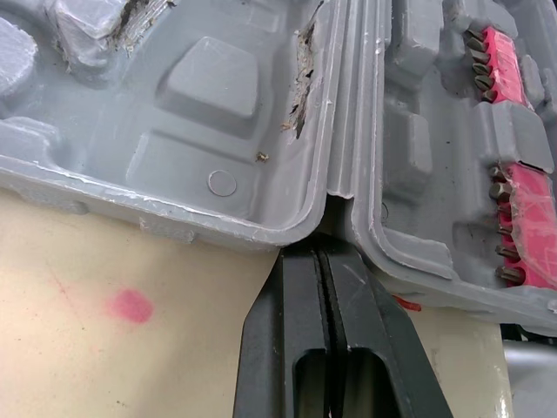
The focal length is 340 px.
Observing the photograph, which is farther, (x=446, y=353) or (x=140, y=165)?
(x=446, y=353)

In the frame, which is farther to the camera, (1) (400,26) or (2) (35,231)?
(1) (400,26)

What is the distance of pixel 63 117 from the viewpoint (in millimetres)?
92

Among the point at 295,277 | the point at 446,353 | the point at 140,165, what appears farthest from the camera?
the point at 446,353

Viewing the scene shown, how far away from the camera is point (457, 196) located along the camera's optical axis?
129 mm

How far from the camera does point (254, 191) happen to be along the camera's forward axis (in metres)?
0.104

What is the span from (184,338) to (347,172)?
6.1 cm

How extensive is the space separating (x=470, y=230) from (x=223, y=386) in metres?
0.098

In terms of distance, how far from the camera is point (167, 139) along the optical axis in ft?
0.325

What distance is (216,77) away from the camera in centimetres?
11.0

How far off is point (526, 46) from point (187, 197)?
19.5 centimetres

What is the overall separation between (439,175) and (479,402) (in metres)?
0.080

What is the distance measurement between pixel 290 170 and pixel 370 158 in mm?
22

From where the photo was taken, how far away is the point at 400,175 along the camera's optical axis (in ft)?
0.381

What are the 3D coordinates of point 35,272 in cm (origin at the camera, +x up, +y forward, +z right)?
(-1.5, 8.4, -6.1)

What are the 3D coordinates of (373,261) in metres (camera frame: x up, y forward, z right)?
(-0.012, 0.081, 0.022)

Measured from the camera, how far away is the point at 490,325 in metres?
0.127

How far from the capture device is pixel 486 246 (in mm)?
120

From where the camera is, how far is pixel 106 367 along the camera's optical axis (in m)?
0.084

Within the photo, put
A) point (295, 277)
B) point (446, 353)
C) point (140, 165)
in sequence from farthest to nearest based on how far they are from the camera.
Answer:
point (446, 353)
point (140, 165)
point (295, 277)

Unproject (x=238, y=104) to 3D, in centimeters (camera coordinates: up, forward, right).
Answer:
(3.4, 11.0, -1.4)

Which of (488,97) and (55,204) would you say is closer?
(55,204)

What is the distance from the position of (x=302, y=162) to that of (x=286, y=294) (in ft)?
0.128
